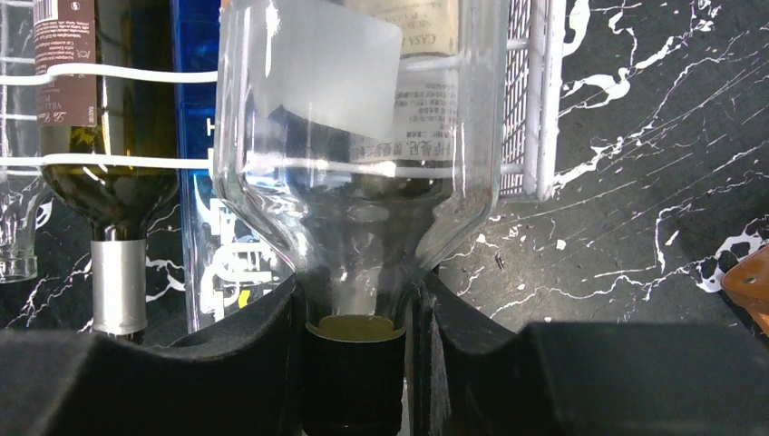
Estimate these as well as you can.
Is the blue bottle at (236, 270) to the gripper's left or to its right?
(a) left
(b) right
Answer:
a
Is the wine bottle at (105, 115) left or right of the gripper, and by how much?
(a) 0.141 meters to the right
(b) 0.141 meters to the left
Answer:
b
